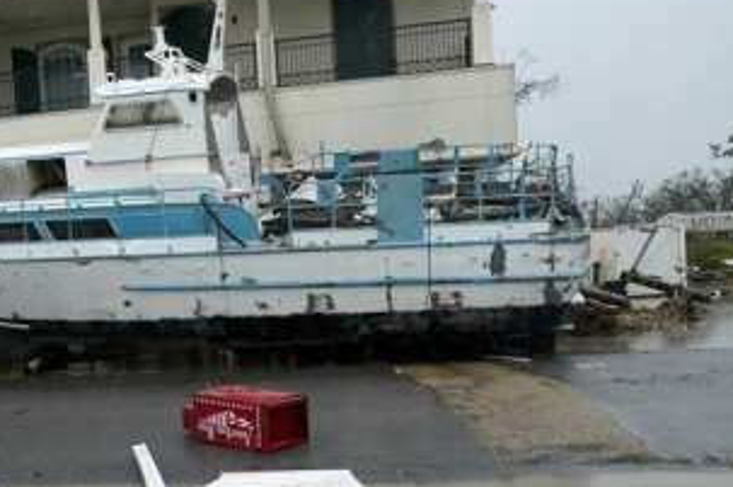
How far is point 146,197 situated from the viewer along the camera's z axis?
41.2 feet

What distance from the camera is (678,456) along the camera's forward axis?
21.3ft

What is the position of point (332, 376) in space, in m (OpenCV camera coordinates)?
(-0.41, 1.61, 11.24)

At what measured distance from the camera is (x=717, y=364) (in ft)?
36.0

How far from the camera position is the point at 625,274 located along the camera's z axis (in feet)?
63.2

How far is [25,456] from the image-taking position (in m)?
6.95

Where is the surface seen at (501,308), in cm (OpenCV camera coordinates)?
(170, 88, 1258)

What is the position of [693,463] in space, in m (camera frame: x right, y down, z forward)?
(2.04, 1.42, 6.27)

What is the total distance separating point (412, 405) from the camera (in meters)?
8.76

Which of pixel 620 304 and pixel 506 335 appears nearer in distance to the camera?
pixel 506 335

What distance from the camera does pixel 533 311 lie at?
1258cm

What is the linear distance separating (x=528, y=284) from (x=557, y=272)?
0.38m

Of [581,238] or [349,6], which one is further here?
[349,6]

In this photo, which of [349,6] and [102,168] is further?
[349,6]

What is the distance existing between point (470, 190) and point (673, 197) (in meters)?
62.9

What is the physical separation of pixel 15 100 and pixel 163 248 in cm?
857

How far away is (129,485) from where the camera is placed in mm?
5947

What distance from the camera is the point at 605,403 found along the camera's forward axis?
341 inches

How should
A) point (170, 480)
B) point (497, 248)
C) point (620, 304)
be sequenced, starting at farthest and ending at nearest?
1. point (620, 304)
2. point (497, 248)
3. point (170, 480)

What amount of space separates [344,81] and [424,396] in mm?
8600

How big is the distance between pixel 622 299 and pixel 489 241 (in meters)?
5.47

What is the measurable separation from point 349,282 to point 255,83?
20.1 feet

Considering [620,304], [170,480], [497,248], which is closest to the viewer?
[170,480]
